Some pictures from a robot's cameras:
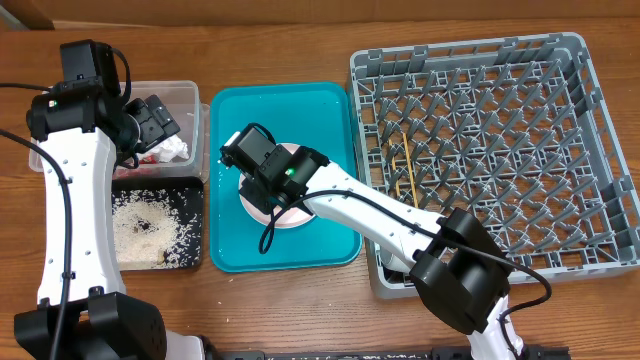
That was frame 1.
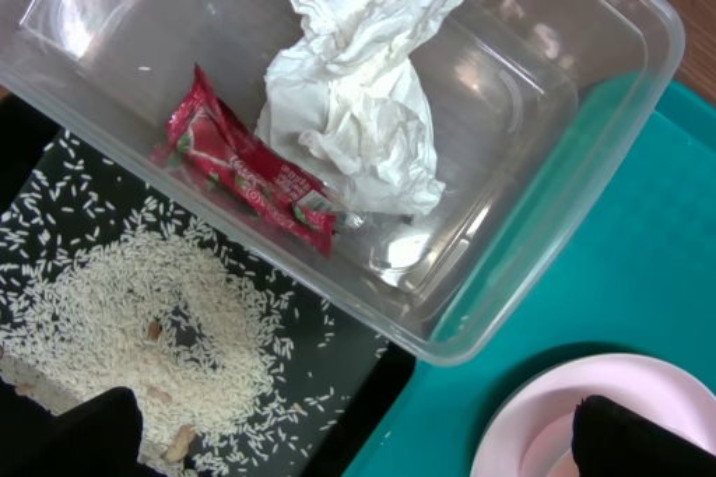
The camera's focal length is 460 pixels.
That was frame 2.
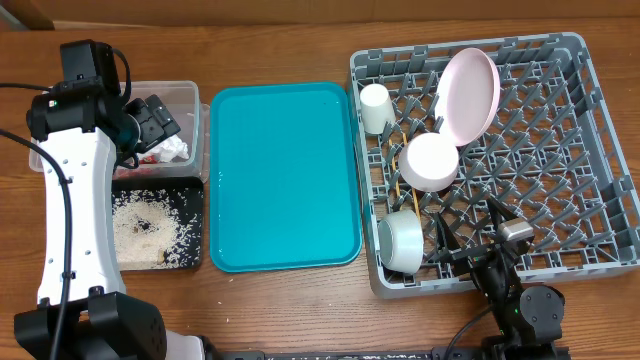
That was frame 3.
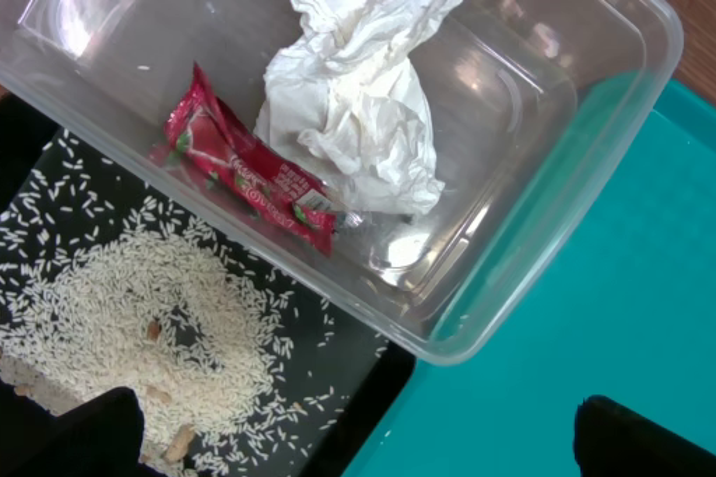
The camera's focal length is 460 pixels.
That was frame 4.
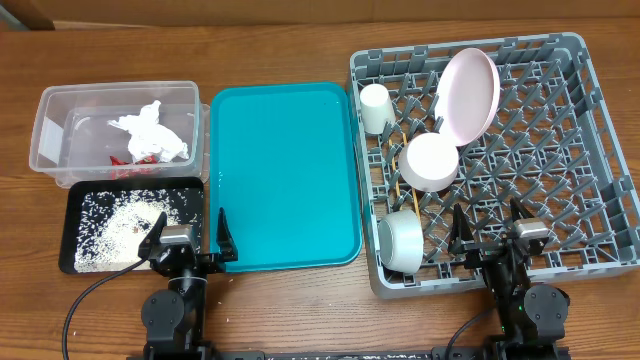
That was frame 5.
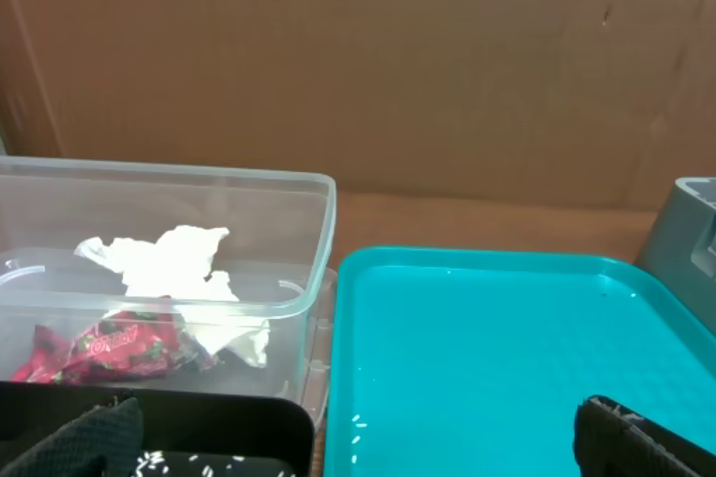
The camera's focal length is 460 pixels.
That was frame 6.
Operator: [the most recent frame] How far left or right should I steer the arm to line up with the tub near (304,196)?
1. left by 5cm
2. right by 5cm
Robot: 1.
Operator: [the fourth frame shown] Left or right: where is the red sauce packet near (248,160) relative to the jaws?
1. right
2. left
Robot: 2.
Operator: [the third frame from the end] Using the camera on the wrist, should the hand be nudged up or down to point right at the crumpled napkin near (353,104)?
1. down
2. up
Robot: 2.
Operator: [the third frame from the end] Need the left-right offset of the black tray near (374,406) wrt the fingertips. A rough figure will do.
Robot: right by 1cm
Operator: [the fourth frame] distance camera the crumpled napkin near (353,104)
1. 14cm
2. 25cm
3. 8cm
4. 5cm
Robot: 2.
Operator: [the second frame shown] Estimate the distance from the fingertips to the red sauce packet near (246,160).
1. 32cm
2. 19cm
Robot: 2.
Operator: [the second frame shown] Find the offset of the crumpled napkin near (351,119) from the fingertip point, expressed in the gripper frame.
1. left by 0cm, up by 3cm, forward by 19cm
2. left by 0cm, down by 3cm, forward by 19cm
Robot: 1.
